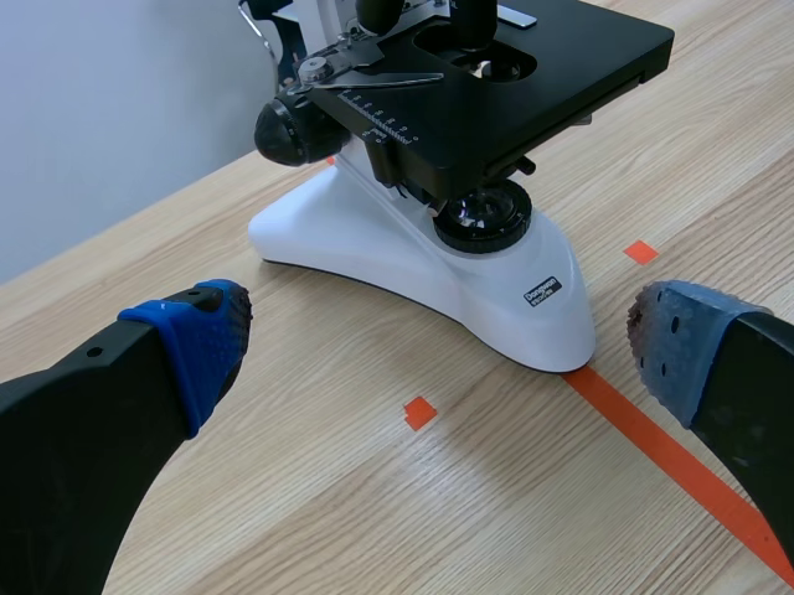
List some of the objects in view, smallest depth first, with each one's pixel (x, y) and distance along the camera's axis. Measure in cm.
white and black microscope: [429, 113]; 21.6 cm
orange tape: [740, 517]; 26.3 cm
orange tape: [418, 412]; 33.2 cm
orange tape: [642, 253]; 37.9 cm

